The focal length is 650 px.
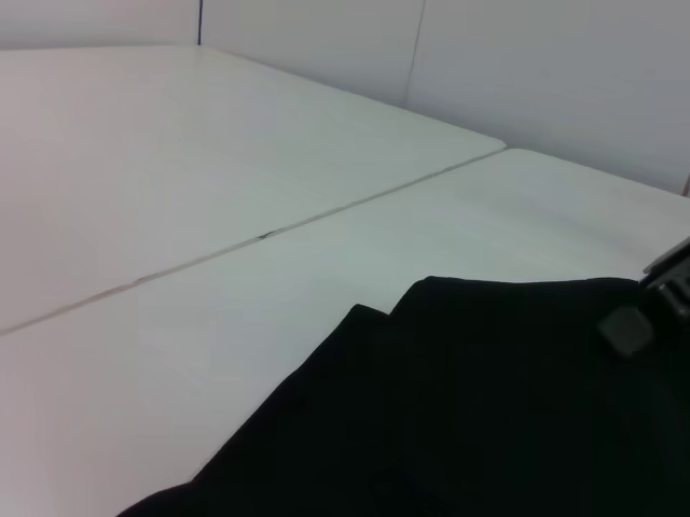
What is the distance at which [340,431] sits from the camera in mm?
299

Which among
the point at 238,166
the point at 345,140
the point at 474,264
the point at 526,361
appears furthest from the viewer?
the point at 345,140

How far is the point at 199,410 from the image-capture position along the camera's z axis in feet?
1.013

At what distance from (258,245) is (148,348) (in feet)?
0.491

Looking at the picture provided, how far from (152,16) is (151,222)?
0.674m

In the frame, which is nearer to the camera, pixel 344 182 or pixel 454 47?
pixel 344 182

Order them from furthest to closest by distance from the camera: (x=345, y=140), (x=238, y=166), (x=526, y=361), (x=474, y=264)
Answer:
(x=345, y=140) > (x=238, y=166) > (x=474, y=264) > (x=526, y=361)

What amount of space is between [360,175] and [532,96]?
1.043 ft

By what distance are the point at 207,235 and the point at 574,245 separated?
0.312 m

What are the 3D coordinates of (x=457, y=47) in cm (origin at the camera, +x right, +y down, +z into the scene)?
(15.9, -28.4, 87.4)

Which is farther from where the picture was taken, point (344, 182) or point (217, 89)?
point (217, 89)

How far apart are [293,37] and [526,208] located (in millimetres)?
539

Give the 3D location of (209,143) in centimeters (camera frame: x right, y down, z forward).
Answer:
(-12.9, -12.0, 66.6)

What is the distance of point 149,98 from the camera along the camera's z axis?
780 mm

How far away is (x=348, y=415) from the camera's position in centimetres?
30.8

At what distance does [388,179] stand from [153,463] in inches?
17.06

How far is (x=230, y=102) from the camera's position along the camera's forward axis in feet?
2.692

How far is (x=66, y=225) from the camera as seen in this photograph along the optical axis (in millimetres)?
458

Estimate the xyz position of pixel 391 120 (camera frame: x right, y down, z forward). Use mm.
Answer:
(72, -188, 868)

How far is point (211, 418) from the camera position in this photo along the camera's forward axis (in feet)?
1.002

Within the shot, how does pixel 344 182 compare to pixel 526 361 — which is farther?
pixel 344 182

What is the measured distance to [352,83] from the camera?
98.4 cm

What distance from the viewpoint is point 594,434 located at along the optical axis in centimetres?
31.9
